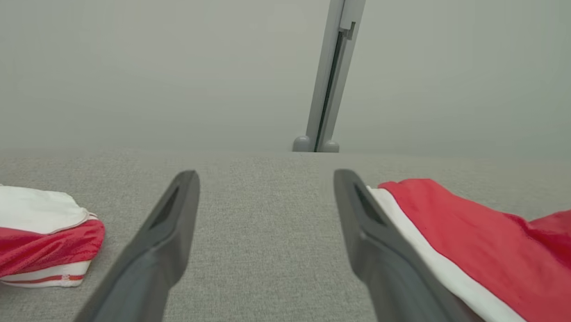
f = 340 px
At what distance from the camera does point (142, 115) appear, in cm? 72.2 cm from the camera.
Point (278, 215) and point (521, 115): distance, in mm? About 816 mm.
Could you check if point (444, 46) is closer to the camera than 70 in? yes
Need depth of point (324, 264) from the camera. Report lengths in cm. Around 28.3 cm.
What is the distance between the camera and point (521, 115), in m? It's about 0.862 m away.
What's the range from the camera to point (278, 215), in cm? Depth: 33.2 cm.
